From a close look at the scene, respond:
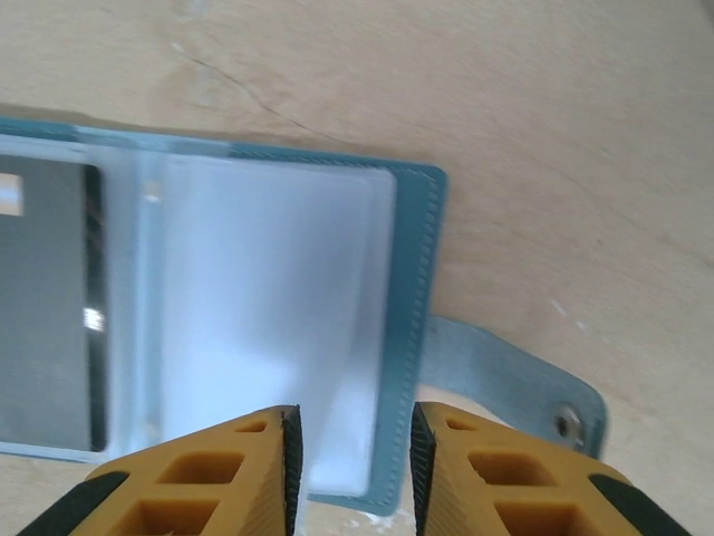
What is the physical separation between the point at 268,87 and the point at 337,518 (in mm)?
135

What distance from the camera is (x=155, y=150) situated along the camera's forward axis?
0.382 ft

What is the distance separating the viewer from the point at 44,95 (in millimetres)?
121

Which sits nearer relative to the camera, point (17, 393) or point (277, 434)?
point (277, 434)

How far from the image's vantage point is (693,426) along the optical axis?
0.130 meters

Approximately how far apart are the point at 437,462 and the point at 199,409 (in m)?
0.085

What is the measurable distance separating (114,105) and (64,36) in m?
0.021

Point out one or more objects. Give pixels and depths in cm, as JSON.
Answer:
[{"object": "open card holder", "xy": [422, 279], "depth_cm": 12.2}]

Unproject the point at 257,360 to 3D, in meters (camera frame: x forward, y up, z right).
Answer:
(0.127, -0.027, -0.028)

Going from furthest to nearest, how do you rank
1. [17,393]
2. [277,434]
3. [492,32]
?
[17,393] → [492,32] → [277,434]

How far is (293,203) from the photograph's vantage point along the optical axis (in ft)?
0.385

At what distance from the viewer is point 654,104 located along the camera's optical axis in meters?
0.113

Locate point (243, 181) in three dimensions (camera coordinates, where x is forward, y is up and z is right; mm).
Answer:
(117, 22, -29)

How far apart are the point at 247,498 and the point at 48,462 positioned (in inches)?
5.05

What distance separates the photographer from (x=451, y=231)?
0.123 metres

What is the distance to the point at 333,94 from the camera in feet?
0.383

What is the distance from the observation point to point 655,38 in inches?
4.33

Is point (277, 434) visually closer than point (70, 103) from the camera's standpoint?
Yes
